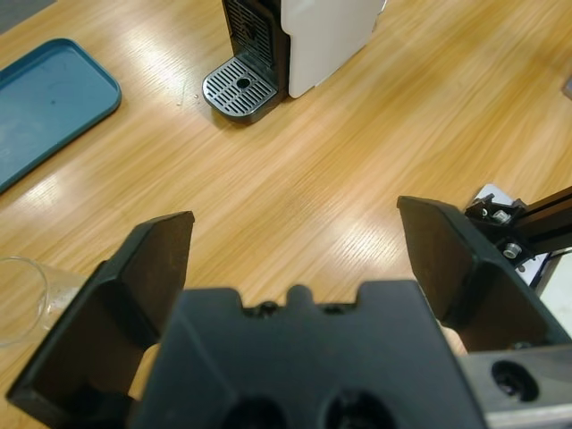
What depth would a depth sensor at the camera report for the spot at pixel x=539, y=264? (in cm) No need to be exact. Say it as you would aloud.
thirty-three centimetres
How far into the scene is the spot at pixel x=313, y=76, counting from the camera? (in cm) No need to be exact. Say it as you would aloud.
thirty-seven centimetres
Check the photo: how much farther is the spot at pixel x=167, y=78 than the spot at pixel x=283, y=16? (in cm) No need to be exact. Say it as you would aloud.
twelve centimetres
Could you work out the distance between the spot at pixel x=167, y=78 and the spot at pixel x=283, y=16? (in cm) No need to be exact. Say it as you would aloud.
twenty-one centimetres
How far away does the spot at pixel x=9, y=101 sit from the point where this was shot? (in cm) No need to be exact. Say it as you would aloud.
thirty-five centimetres
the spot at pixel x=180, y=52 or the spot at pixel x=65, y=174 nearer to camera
the spot at pixel x=65, y=174
